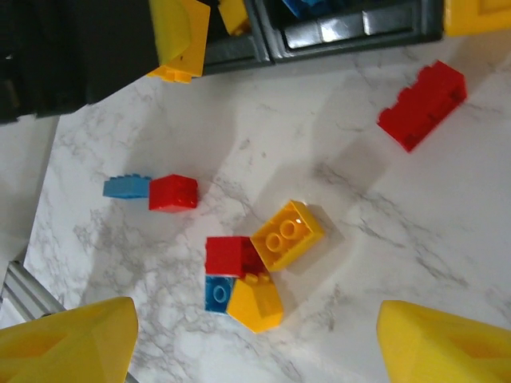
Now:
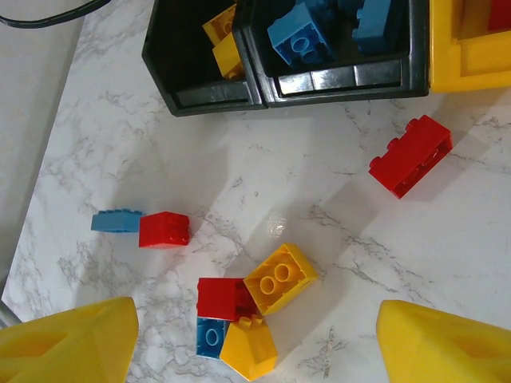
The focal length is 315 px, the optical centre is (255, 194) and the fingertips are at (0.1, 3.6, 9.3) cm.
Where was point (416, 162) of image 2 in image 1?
[426, 111]
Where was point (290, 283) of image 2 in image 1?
[296, 240]
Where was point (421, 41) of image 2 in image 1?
out of view
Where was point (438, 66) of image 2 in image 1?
[454, 5]
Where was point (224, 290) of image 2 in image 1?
[231, 248]
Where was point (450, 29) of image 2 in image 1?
out of view
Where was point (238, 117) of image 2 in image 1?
[246, 78]
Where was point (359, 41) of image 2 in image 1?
out of view
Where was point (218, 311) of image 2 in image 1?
[225, 269]
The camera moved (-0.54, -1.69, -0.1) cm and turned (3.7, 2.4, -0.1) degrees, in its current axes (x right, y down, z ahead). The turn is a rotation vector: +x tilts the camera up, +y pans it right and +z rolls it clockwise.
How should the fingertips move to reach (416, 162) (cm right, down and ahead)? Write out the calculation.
Match in image 1: (426, 111)
Lens distortion: small
Corrected for the turn = (426, 111) rotated by (-3.7, -2.4, 0.1) degrees = (407, 134)
Parallax in y = 134 − 162 = -28 px
Pixels from centre = 134 − 194 = -60 px
Depth = (focal length × move down − pixels from centre × move ahead) ÷ parallax = (315 × (-1.69) − (-60) × (-0.1)) ÷ (-28) = (-532.35 − 6) ÷ (-28) = -538.35 ÷ (-28) = 19.2 cm
Right of the camera = (x − centre x) × depth ÷ focal length = (416 − 255) × 19.2 ÷ 315 = 9.8 cm
Down from the camera = (y − centre y) × depth ÷ focal length = (162 − 194) × 19.2 ÷ 315 = -2.0 cm
Offset = (right, down, depth) − fingertips = (9.8, -2.0, 19.2) − (0.1, 3.6, 9.3) = (9.7, -5.6, 9.9) cm
Between the fingers? no
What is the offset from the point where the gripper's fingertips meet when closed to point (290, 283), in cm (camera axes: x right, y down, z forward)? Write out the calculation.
Match in image 1: (296, 240)
Lens distortion: small
Corrected for the turn = (296, 240) rotated by (-3.7, -2.4, 0.1) degrees = (283, 261)
Parallax in y = 261 − 283 = -22 px
Pixels from centre = 261 − 194 = 67 px
Depth = (focal length × move down − pixels from centre × move ahead) ÷ parallax = (315 × (-1.69) − 67 × (-0.1)) ÷ (-22) = (-532.35 − (-6.7)) ÷ (-22) = -525.65 ÷ (-22) = 23.9 cm
Right of the camera = (x − centre x) × depth ÷ focal length = (290 − 255) × 23.9 ÷ 315 = 2.7 cm
Down from the camera = (y − centre y) × depth ÷ focal length = (283 − 194) × 23.9 ÷ 315 = 6.8 cm
Offset = (right, down, depth) − fingertips = (2.7, 6.8, 23.9) − (0.1, 3.6, 9.3) = (2.6, 3.2, 14.6) cm
Between the fingers? no
